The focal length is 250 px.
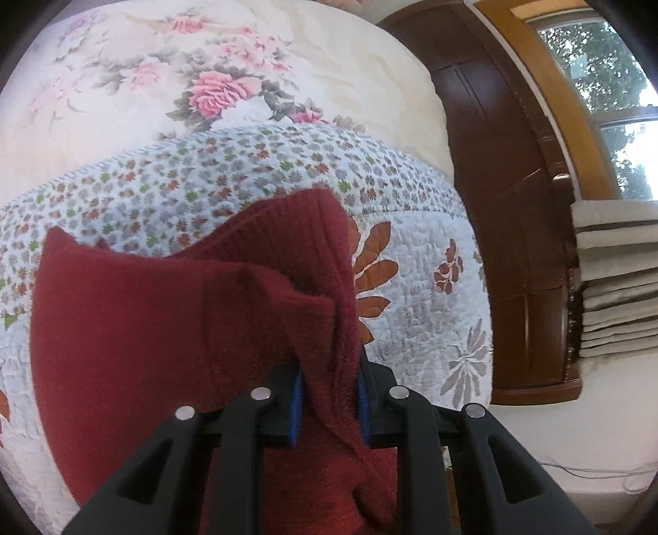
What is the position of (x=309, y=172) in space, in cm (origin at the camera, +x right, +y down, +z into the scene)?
(-1.9, -11.1, 24.3)

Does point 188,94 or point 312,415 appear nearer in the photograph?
point 312,415

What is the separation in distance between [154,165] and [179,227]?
95 mm

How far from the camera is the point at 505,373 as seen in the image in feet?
2.417

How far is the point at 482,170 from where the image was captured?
2.234ft

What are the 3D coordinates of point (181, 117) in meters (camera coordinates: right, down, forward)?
(-0.260, -0.288, 0.321)

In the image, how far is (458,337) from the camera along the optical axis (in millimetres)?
374

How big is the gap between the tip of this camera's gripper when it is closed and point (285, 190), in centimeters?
16.6

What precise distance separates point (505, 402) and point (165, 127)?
1.314 meters

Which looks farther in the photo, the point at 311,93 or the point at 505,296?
the point at 505,296

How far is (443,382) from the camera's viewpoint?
0.366m

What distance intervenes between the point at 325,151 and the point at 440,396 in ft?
1.330

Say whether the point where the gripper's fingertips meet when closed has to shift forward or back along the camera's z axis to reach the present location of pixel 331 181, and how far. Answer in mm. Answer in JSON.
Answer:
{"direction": "forward", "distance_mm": 118}

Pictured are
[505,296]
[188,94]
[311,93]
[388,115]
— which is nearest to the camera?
[188,94]

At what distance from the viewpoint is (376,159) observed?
0.282 m

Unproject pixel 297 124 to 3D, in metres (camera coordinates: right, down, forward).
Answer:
(-0.039, -0.201, 0.281)

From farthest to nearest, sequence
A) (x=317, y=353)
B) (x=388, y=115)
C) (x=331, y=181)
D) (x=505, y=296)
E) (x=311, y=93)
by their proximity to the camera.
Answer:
(x=505, y=296) → (x=388, y=115) → (x=311, y=93) → (x=331, y=181) → (x=317, y=353)

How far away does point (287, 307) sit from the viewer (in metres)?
0.101

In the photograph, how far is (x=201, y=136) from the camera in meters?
0.241

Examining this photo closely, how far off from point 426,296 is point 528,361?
74.2 cm

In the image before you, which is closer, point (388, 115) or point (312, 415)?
point (312, 415)

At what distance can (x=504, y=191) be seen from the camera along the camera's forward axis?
2.131 ft

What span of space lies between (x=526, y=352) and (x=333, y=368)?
0.948m

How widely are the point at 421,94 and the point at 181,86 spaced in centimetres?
65.1

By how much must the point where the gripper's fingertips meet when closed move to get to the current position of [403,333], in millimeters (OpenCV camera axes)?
(103, 37, 197)

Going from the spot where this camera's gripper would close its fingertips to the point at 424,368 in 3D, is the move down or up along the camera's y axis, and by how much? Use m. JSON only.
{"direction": "down", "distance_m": 0.099}

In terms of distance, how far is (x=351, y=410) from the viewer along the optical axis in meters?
0.093
